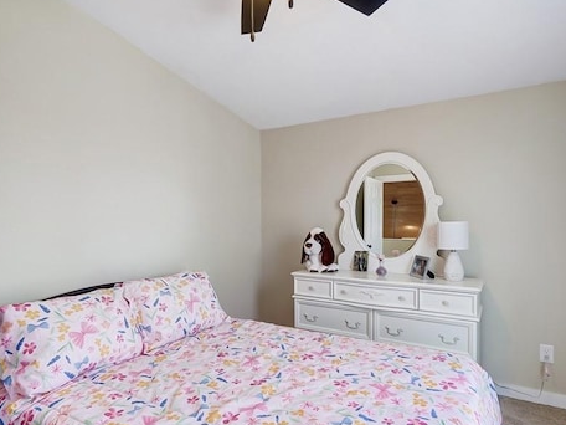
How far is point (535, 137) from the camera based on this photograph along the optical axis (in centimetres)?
261

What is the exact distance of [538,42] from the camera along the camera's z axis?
2.18 m

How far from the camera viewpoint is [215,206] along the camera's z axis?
10.6ft

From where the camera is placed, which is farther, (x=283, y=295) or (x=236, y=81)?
(x=283, y=295)

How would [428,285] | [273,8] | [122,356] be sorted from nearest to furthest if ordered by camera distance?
[122,356], [273,8], [428,285]

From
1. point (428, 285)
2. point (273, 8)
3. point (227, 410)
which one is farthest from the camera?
point (428, 285)

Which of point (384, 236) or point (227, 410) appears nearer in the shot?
point (227, 410)

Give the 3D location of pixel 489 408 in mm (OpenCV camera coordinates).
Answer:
(907, 860, 1562)

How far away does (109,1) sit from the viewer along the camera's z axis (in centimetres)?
217

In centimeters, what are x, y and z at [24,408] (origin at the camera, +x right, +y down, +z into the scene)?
(-102, 77, 138)

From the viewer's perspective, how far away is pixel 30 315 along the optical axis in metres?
1.60

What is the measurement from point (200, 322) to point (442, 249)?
181cm

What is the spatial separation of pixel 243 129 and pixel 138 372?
8.26 feet

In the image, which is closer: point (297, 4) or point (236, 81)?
point (297, 4)

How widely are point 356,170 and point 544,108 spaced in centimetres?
140

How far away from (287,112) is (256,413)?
2653mm

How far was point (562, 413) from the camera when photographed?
8.01 ft

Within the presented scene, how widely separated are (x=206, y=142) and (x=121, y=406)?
2.25 meters

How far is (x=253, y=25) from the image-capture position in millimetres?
1804

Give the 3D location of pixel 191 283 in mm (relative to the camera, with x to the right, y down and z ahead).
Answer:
(-607, 477, 2376)

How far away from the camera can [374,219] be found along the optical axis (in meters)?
3.18

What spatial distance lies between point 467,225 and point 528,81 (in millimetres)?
1075

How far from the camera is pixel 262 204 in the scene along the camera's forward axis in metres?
3.81
